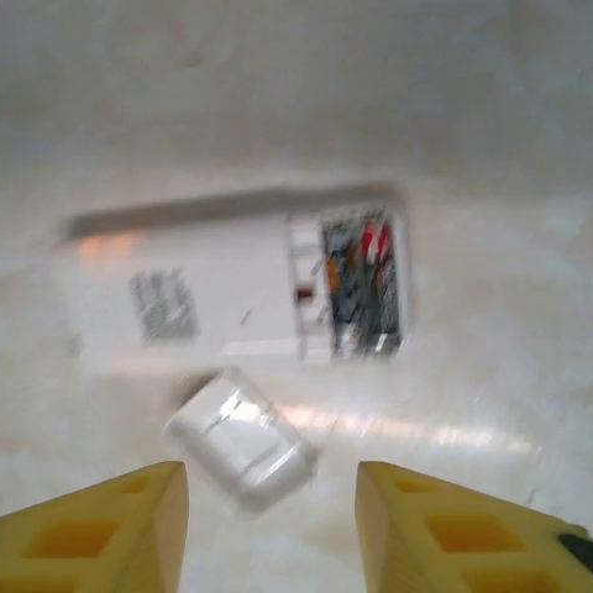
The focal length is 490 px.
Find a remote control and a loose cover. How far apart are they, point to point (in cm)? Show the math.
Remote control: at (208, 290), depth ~ 16.5 cm
Loose cover: at (241, 441), depth ~ 19.8 cm
Offset in the image plane ~ 6.1 cm
Depth offset = 19.8 - 16.5 = 3.3 cm
Distance = sqrt(offset in the image plane**2 + depth offset**2) = sqrt(6.1**2 + 3.3**2) = 6.9 cm
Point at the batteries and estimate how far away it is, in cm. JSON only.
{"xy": [357, 279], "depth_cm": 15.6}
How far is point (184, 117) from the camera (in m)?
0.17
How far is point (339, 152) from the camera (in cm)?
16.0
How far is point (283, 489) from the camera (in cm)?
19.9
